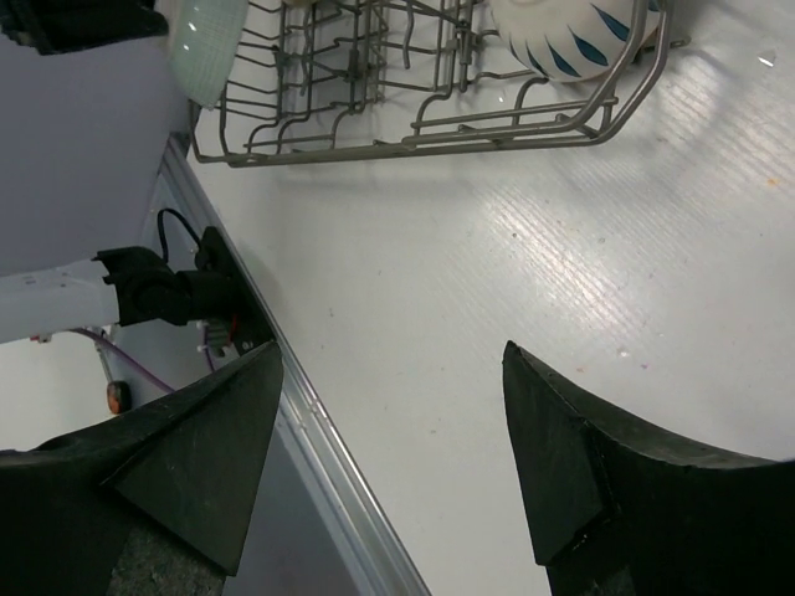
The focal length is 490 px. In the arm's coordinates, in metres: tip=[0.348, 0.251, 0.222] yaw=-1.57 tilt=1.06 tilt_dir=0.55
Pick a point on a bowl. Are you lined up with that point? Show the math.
Bowl: pixel (205, 34)
Spot straight below the gripper: (634, 317)
Offset right in the picture ≈ -0.260 m
Offset up in the picture ≈ 0.209 m
Picture right, in the arm's axes = (cos(yaw), sin(yaw)) = (cos(-1.57), sin(-1.57)) = (0.001, -1.000)
Picture up, in the arm's axes = (-sin(yaw), cos(yaw)) = (1.000, 0.001)
Move = offset right × picture right + offset up × picture up = -0.260 × (0.001, -1.000) + 0.209 × (1.000, 0.001) = (0.209, 0.260) m
Target = tip + move = (0.348, 0.251) + (0.209, 0.260) = (0.557, 0.511) m
Length of the move = √(0.209² + 0.260²) = 0.334 m
Lined up (within 0.02 m)? 0.334 ≥ 0.02, so no
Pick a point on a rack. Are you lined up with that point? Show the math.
Rack: pixel (338, 80)
Spot straight below the gripper: (634, 317)
Offset right in the picture ≈ -0.276 m
Offset up in the picture ≈ 0.219 m
Picture right, in the arm's axes = (cos(yaw), sin(yaw)) = (cos(-1.57), sin(-1.57)) = (0.001, -1.000)
Picture up, in the arm's axes = (-sin(yaw), cos(yaw)) = (1.000, 0.001)
Move = offset right × picture right + offset up × picture up = -0.276 × (0.001, -1.000) + 0.219 × (1.000, 0.001) = (0.219, 0.276) m
Target = tip + move = (0.348, 0.251) + (0.219, 0.276) = (0.567, 0.527) m
Length of the move = √(0.219² + 0.276²) = 0.352 m
Lined up (within 0.02 m)? 0.352 ≥ 0.02, so no
